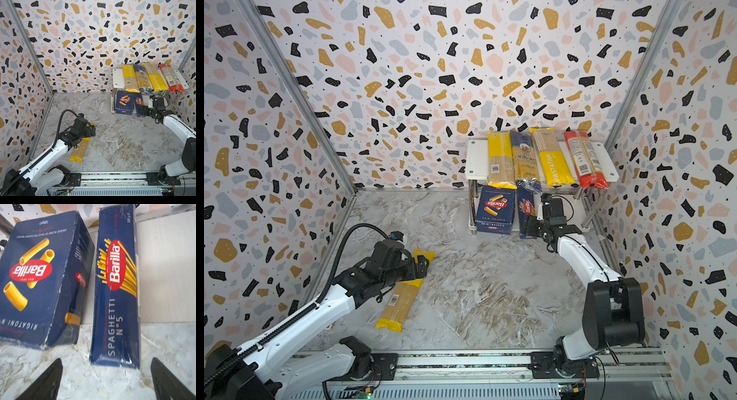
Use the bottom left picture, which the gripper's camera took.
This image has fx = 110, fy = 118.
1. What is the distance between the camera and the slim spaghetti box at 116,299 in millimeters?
~154 millimeters
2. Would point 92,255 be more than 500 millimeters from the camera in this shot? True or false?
false
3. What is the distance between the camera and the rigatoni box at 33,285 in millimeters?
~170 millimeters
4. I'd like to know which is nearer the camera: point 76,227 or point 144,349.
point 76,227
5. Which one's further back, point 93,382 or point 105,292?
point 93,382
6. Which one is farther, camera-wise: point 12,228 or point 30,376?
point 30,376
